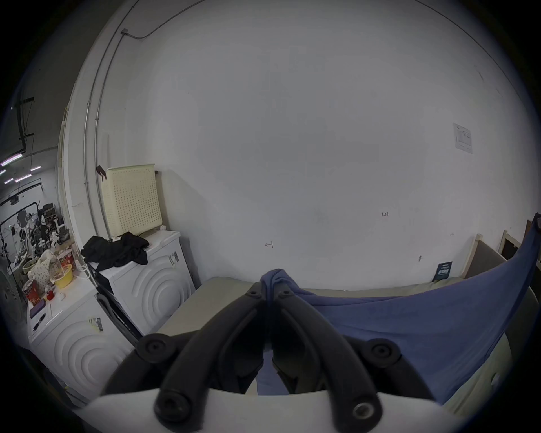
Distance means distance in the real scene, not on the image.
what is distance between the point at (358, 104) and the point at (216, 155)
0.816 metres
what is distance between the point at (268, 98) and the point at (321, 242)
0.818 metres
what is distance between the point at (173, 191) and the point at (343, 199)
1.103 metres
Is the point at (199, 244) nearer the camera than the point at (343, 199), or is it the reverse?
the point at (343, 199)
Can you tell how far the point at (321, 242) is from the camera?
0.829 metres
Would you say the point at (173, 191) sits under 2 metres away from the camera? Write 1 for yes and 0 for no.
1
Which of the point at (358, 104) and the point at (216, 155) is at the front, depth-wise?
the point at (358, 104)
